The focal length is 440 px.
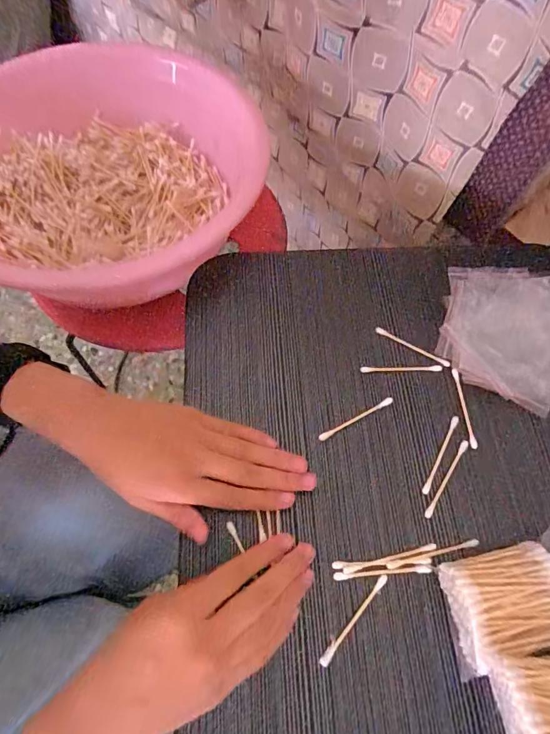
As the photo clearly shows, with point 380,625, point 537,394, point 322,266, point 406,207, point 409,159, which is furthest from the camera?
point 406,207

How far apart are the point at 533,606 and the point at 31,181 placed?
22.65 inches

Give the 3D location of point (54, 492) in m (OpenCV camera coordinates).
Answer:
(-0.196, 0.112, 0.387)

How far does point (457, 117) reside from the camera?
1.525ft

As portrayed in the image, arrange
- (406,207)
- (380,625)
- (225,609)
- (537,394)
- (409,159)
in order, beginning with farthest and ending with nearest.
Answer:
(406,207) → (409,159) → (537,394) → (380,625) → (225,609)

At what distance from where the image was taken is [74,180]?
49.1cm

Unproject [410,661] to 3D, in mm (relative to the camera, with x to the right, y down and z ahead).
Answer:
(91, 198, 293)

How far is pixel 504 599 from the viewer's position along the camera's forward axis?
0.28 m

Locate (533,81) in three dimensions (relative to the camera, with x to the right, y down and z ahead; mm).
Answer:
(236, -260, 398)

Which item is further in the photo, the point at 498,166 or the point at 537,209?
the point at 537,209

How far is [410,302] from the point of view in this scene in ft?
1.31

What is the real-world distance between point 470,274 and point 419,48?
238mm

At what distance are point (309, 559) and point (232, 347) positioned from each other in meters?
0.18

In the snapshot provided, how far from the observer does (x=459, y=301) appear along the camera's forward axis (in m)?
0.40

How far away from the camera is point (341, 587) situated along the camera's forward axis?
1.019ft

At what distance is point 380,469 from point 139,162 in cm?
45.1

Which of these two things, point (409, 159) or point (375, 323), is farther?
point (409, 159)

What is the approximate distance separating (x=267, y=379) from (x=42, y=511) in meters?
0.23

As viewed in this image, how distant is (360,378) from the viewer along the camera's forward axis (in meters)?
0.38

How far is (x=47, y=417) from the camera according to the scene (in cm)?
31.1

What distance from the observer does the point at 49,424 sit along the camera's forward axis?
310 millimetres

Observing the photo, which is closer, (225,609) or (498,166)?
(225,609)

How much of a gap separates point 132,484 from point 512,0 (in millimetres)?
506
